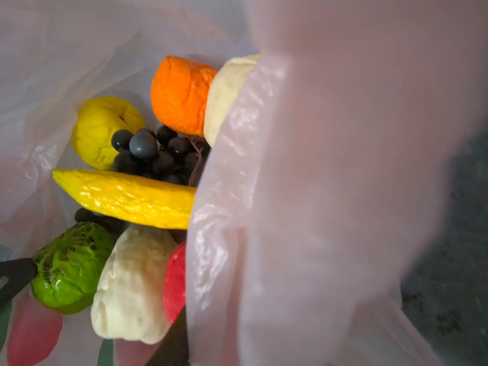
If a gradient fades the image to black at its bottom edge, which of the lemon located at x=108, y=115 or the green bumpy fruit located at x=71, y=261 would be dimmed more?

the green bumpy fruit

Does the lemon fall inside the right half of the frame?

no

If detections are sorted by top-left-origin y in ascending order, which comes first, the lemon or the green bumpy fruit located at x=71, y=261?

the lemon

